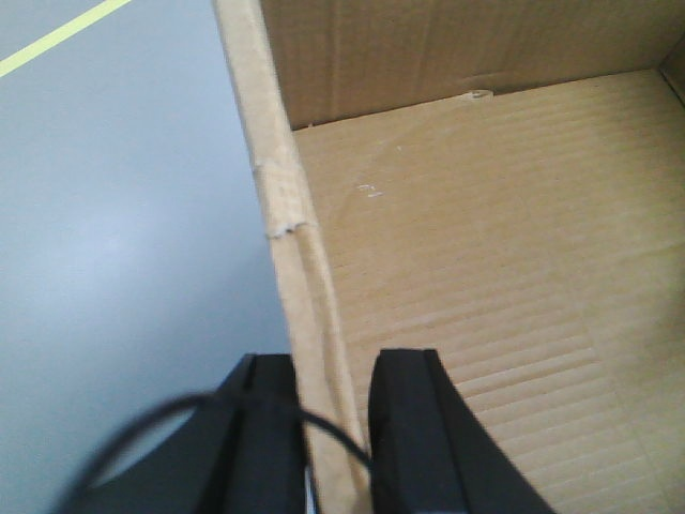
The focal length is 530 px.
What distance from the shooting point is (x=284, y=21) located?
0.841 ft

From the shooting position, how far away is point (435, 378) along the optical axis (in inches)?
3.80

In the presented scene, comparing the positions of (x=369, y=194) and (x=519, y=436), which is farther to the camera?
(x=369, y=194)

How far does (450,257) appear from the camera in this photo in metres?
0.311

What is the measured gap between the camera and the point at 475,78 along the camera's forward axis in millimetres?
345

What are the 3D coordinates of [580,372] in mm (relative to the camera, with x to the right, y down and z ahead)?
(136, 74, 289)

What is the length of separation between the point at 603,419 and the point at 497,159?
16.2cm

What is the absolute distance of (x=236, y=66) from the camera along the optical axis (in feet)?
0.369

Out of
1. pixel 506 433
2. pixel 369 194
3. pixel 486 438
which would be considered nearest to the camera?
pixel 486 438

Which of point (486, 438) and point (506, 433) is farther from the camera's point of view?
point (506, 433)

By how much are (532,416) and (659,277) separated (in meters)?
0.118

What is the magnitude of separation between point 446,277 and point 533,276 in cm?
5.1

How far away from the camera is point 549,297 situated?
304mm

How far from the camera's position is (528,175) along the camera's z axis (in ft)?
1.107

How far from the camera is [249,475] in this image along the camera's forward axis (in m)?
0.077

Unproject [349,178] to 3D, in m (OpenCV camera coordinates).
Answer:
(0.012, -0.035, 0.329)

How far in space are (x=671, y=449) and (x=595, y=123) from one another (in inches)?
7.97
